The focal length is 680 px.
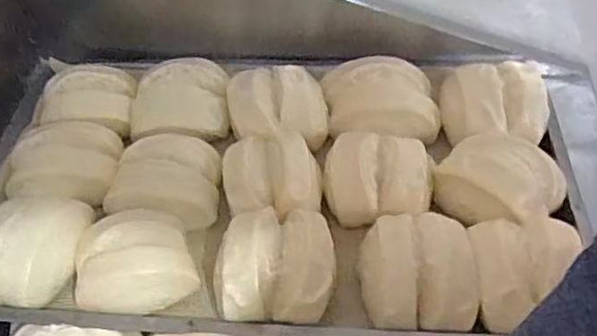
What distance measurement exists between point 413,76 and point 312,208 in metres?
0.212

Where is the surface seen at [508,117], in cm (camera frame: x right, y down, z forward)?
(21.5, -5.2, 70.6)

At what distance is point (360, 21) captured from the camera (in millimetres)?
823

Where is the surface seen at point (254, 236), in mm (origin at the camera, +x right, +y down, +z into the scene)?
(-37, 58, 568)

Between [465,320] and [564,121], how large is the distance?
0.339 meters

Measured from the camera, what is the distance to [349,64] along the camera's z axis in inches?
30.39

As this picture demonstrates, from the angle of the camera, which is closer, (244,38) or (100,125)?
(100,125)

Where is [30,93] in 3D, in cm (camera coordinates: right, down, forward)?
(-34.4, -9.6, 86.3)

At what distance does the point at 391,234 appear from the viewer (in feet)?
1.970

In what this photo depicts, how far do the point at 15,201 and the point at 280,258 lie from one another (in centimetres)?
25.6

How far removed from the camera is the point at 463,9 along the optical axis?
2.704 ft

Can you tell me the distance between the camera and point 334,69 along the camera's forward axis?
2.585 feet

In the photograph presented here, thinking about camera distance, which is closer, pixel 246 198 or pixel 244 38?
pixel 246 198

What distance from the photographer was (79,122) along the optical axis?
2.361ft

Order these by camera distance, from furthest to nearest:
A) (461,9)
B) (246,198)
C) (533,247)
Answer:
(461,9) > (246,198) > (533,247)

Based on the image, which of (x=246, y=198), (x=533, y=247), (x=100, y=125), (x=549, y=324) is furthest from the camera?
(x=100, y=125)

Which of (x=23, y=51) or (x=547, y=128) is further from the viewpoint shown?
(x=23, y=51)

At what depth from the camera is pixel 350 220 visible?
66.2cm

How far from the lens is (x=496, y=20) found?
2.749ft

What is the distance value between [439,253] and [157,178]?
27.4cm

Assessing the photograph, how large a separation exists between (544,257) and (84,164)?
0.438 metres

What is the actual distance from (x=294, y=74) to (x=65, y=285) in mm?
339

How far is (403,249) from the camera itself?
58.5cm
